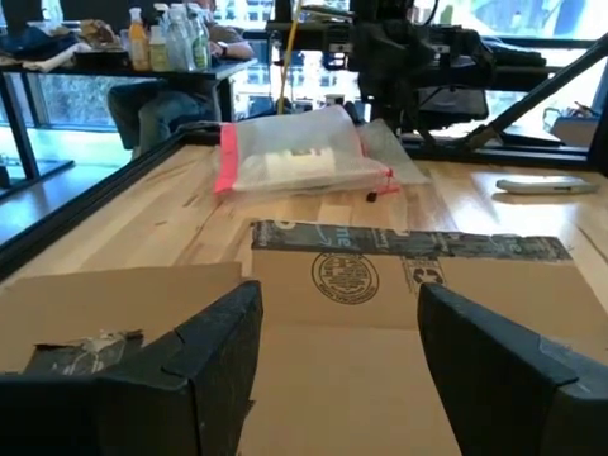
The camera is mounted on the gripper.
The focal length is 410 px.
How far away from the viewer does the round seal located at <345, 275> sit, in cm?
31.7
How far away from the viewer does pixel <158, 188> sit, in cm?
58.1
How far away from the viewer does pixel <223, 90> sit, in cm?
236.3
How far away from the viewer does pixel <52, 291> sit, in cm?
33.1
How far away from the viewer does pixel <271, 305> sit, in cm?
28.7
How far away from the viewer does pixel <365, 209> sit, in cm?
53.5
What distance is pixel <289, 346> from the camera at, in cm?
26.1
